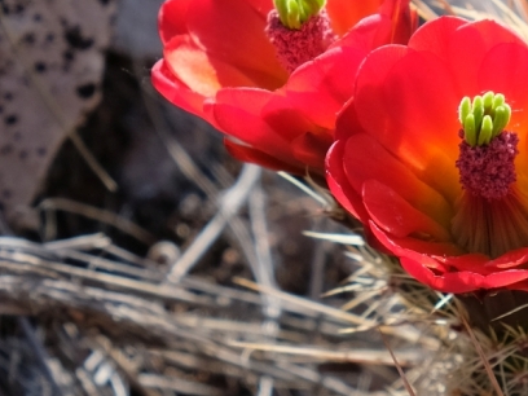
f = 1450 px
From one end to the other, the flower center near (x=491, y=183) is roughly 2.6 centimeters.
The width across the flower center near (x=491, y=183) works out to 0.9 centimeters.
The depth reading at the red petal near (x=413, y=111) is 24.0 centimeters.
